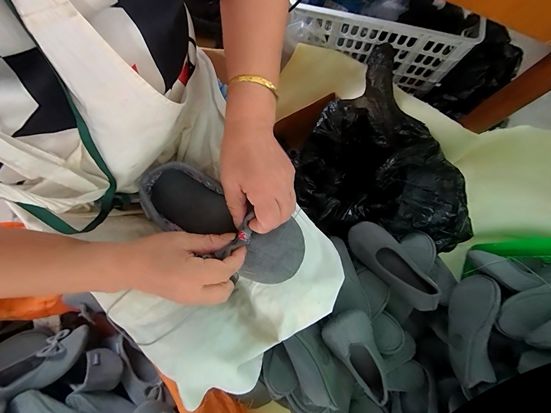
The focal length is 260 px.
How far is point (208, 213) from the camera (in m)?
0.28
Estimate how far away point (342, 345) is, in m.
0.47
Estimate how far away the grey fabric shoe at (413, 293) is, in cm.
59.3
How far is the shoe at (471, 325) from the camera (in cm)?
57.1
